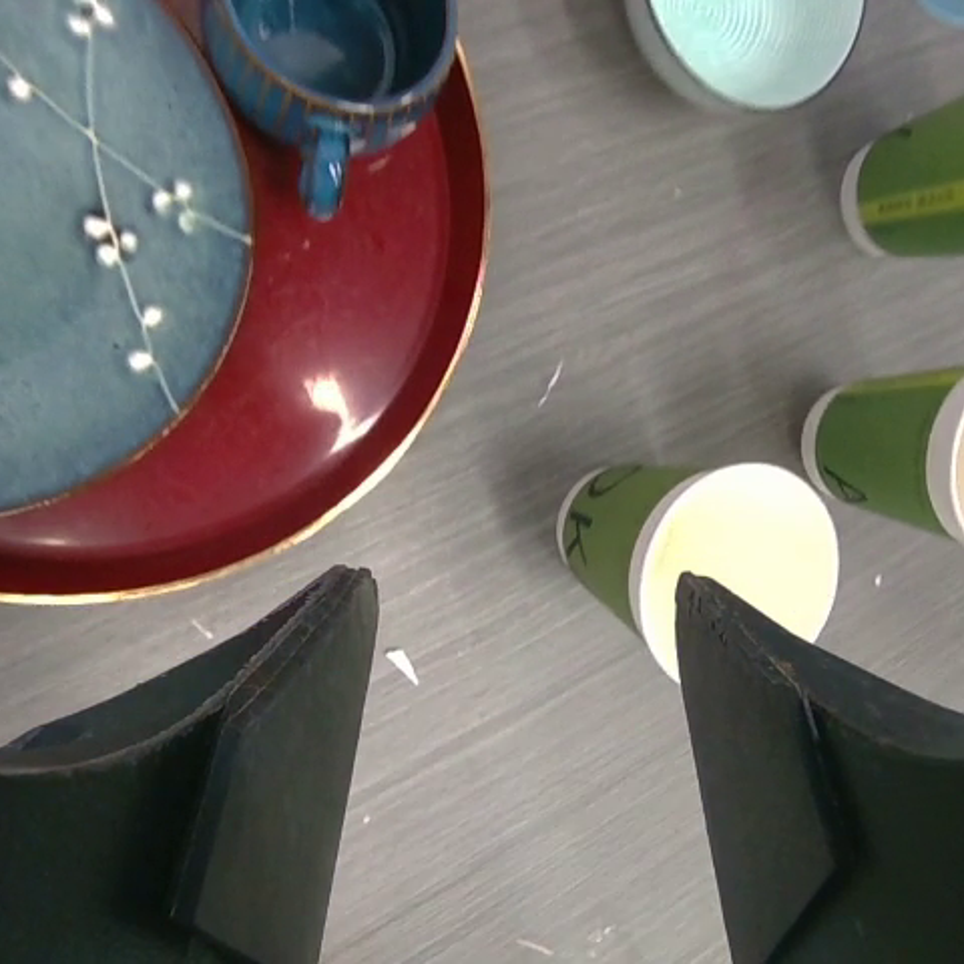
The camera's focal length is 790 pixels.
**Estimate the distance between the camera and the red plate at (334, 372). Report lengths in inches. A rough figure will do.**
I'd say 13 inches.

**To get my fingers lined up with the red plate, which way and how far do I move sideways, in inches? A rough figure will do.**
Approximately 3 inches to the left.

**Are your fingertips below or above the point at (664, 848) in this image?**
In the image, the fingertips are above the point at (664, 848).

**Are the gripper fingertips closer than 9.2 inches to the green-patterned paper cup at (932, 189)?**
No.

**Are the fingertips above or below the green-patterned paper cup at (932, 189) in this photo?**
The fingertips appear below the green-patterned paper cup at (932, 189) in the photo.

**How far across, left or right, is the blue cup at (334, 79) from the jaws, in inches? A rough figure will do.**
3 inches to the left, roughly.

